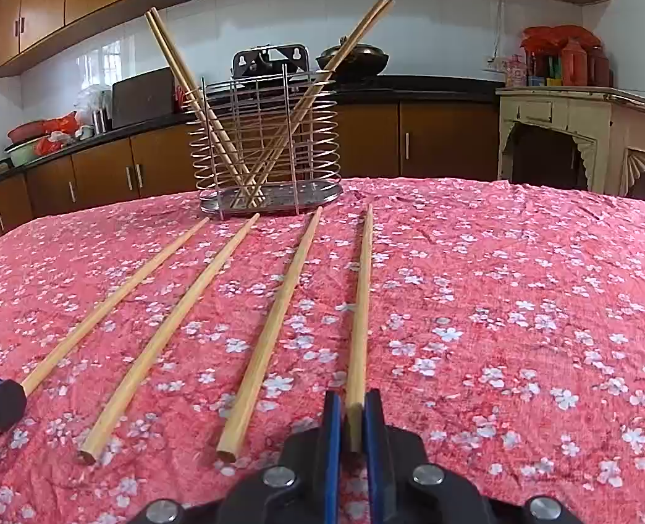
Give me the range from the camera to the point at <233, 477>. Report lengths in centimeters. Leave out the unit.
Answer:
10.5
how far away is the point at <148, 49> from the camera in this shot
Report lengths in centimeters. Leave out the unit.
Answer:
182.9
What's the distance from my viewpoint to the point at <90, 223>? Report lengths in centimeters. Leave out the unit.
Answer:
43.5
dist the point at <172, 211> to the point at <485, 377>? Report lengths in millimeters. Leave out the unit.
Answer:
386
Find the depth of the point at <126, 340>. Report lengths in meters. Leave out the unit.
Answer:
0.182
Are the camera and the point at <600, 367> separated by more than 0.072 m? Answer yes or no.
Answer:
Yes
